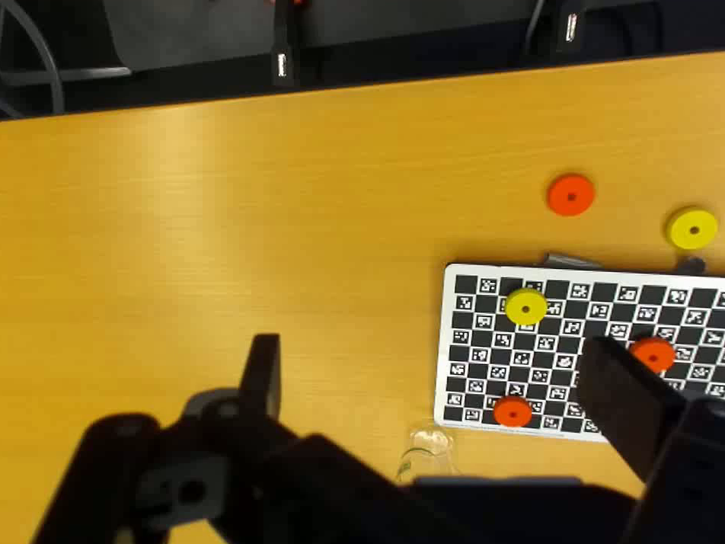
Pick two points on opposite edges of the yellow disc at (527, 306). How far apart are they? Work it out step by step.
Real size ~ 3.6 cm
Opposite edges: (506, 306), (546, 306)
Size in pixels = 546 - 506 = 40 px
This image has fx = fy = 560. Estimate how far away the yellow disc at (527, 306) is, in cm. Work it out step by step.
Depth = focal length * real size / size in pixels = 560 * 3.6 / 40 = 50.4 cm
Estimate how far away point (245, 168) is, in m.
0.534
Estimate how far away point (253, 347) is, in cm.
14.8
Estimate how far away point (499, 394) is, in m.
0.580
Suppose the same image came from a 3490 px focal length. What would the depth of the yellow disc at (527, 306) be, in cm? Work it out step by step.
Depth = focal length * real size / size in pixels = 3490 * 3.6 / 40 = 314.1 cm
